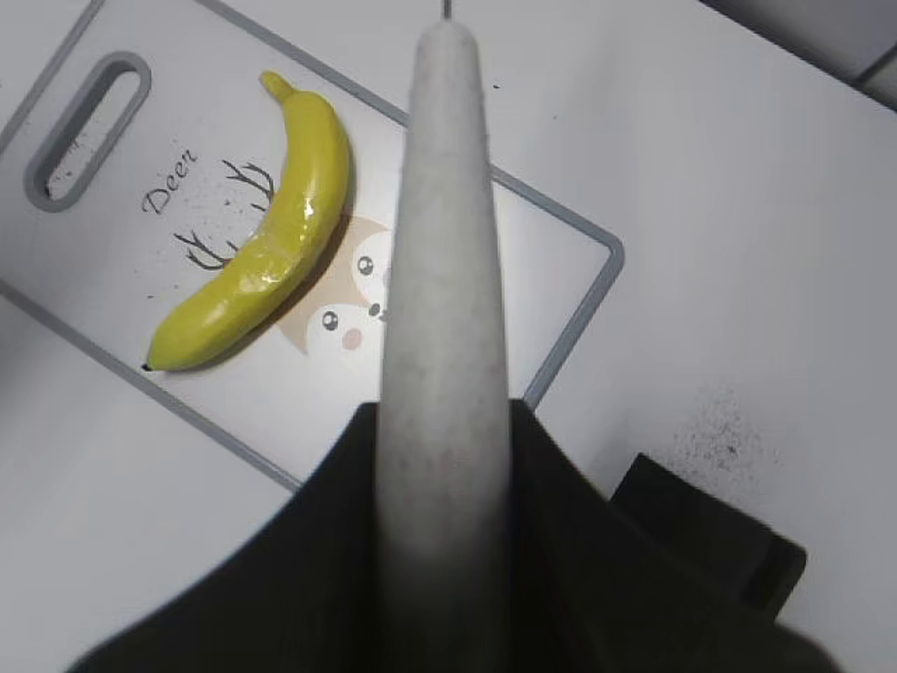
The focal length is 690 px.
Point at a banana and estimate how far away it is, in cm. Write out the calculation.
Position in the image: (278, 258)
Endpoints: (213, 358), (321, 96)
Span in pixels = sqrt((321 - 213)^2 + (358 - 96)^2) = 283 px
True span ≈ 15.8 cm
Depth = focal length * true span / span in pixels = 690 * 15.8 / 283 = 38.5 cm
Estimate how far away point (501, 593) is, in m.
0.085
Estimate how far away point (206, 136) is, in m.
0.418
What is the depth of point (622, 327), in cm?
39.0
